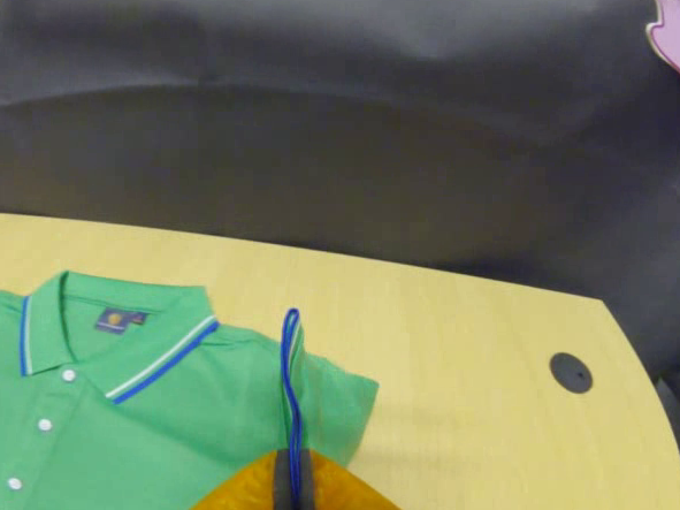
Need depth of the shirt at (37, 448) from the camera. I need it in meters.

About 0.132 m

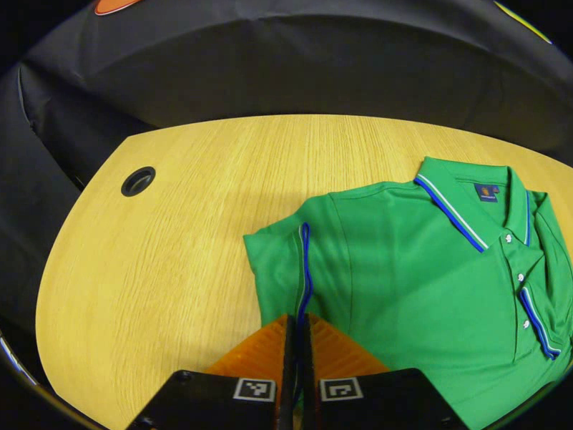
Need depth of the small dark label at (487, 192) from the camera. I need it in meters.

About 0.191 m

